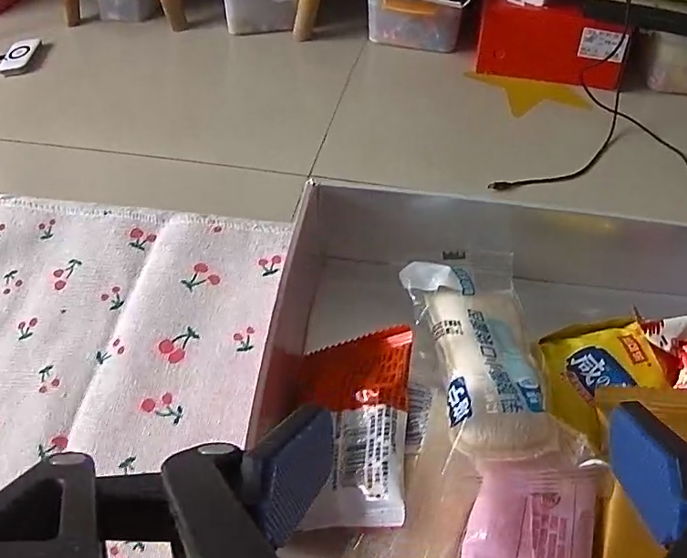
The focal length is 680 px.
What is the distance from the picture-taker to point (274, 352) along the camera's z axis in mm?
221

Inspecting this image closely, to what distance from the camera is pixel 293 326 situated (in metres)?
0.250

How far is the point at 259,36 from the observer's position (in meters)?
1.064

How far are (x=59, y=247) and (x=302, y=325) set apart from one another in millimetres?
140

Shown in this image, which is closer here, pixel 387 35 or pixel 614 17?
pixel 614 17

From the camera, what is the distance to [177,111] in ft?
3.109

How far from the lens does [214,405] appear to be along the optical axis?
0.853ft

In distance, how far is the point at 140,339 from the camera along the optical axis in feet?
0.918

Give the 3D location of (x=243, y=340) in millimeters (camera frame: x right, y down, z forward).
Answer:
(-42, 25, 280)

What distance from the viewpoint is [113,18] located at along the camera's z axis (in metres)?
1.106

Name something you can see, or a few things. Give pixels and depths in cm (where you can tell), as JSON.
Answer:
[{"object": "clear-wrapped bread roll", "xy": [482, 368]}, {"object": "orange packet", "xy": [359, 368], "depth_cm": 23.9}]

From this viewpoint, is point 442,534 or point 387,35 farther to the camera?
point 387,35

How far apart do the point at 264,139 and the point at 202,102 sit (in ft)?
0.440

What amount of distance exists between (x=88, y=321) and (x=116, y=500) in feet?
0.692

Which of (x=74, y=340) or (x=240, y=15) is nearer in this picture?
(x=74, y=340)

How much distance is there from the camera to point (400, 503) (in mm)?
200

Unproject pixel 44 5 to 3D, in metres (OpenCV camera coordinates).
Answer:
(-0.607, -0.518, 1.165)

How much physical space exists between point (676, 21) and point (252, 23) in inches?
26.20
